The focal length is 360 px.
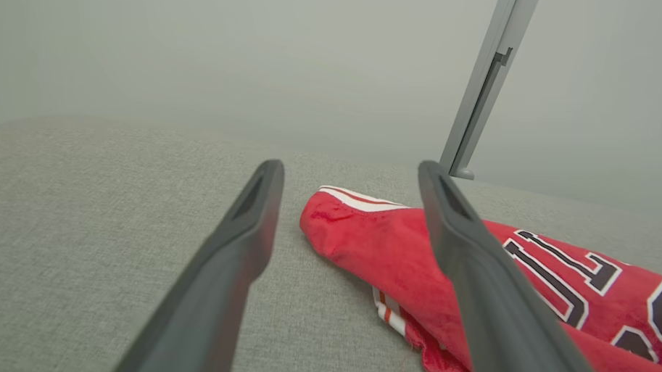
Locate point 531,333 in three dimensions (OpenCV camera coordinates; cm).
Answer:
(3.4, 2.5, 5.9)

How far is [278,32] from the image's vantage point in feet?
2.039

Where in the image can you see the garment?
(551, 302)

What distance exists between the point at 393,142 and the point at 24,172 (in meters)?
0.565

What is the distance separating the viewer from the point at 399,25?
595 mm

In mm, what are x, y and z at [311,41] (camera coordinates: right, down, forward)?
(-35, -261, 624)

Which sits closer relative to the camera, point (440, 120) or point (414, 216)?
point (414, 216)

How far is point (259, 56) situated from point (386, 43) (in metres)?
0.235

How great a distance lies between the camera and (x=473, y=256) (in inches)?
2.89

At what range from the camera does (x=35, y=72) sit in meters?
0.702

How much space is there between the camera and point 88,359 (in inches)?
7.72

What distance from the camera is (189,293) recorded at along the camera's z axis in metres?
0.068

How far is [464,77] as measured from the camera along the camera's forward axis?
634mm

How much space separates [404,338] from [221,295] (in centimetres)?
18.5

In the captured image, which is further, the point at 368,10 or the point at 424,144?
the point at 424,144

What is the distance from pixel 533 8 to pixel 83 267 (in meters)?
0.700

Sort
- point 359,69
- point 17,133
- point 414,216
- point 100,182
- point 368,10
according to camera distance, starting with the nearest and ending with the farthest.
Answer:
1. point 414,216
2. point 100,182
3. point 17,133
4. point 368,10
5. point 359,69

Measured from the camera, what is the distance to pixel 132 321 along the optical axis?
216mm
